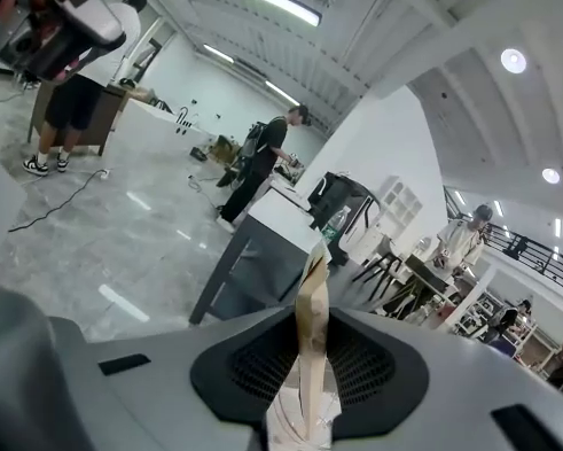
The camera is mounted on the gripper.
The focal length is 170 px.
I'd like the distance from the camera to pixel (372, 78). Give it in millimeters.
The camera is 1838 mm from pixel (372, 78).

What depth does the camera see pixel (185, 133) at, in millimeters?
Looks like 2744 mm.

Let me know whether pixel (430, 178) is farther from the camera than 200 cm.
yes

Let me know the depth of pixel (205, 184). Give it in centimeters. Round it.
286 cm from the camera.

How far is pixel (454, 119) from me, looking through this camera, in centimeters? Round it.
342 cm, roughly.

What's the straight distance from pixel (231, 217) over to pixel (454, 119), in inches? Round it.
approx 283 in

